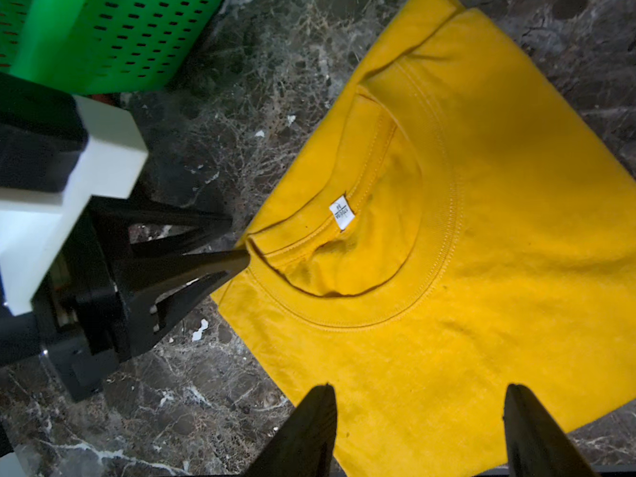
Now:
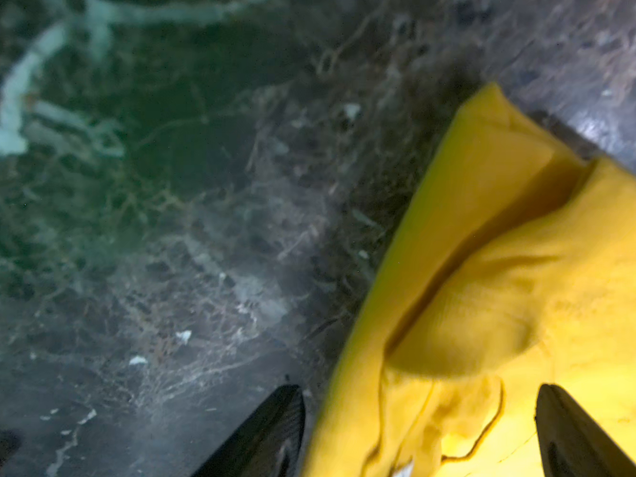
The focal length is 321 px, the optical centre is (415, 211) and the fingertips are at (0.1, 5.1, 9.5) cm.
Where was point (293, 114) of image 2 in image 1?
out of view
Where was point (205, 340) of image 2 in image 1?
[299, 126]
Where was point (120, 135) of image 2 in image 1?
out of view
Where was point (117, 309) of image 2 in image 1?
[270, 90]
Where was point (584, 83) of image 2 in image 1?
out of view
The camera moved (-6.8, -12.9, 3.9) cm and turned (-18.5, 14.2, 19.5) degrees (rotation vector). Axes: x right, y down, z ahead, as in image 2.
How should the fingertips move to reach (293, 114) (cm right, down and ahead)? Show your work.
Match in image 1: out of view, so can't triangulate
Estimated depth ≈ 8.6 cm
Right of the camera ≈ -3.2 cm
Down from the camera ≈ -2.4 cm
From the fingertips = (right, down, depth) − fingertips = (-3.2, -2.4, 8.6) − (0.1, 5.1, 9.5) = (-3.3, -7.5, -0.9) cm
Is that point where the fingertips would close? no
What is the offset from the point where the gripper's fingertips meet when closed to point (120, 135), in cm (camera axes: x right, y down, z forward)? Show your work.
Match in image 1: out of view, so can't triangulate
Estimated depth ≈ 8.8 cm
Right of the camera = (x − centre x) × depth ÷ focal length = (120 − 415) × 8.8 ÷ 321 = -8.1 cm
Down from the camera = (y − centre y) × depth ÷ focal length = (135 − 211) × 8.8 ÷ 321 = -2.1 cm
From the fingertips = (right, down, depth) − fingertips = (-8.1, -2.1, 8.8) − (0.1, 5.1, 9.5) = (-8.2, -7.2, -0.7) cm
Is that point where the fingertips would close? no
